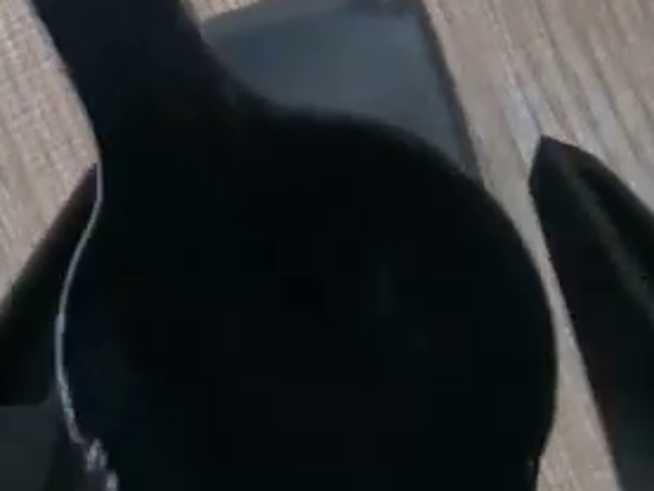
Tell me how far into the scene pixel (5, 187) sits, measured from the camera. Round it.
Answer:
It's roughly 17 cm from the lens.
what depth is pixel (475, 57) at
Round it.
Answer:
Maybe 17 cm.
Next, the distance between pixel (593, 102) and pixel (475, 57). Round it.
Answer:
They're about 3 cm apart.
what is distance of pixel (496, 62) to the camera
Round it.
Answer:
The depth is 17 cm.
